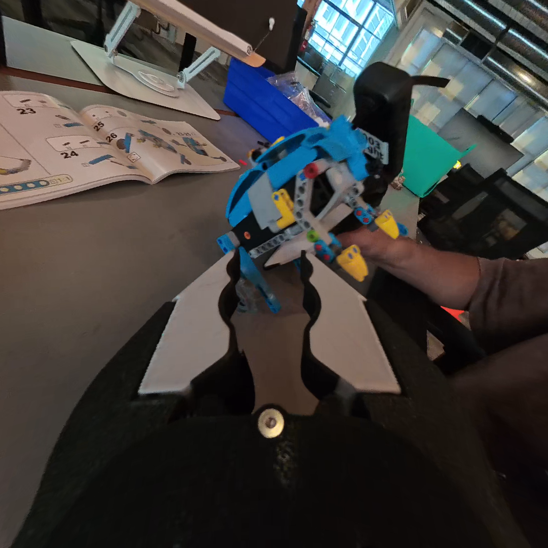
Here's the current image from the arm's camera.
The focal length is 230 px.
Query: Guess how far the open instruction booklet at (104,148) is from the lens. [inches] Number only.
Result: 9.7
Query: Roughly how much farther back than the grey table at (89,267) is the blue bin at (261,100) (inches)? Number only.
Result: 14.8
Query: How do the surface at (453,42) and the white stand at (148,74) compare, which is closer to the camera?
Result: white stand at (148,74)
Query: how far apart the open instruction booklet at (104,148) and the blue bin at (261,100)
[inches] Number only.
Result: 17.6
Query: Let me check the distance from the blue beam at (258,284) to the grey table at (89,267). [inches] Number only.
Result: 5.2
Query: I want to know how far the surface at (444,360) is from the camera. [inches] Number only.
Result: 17.4
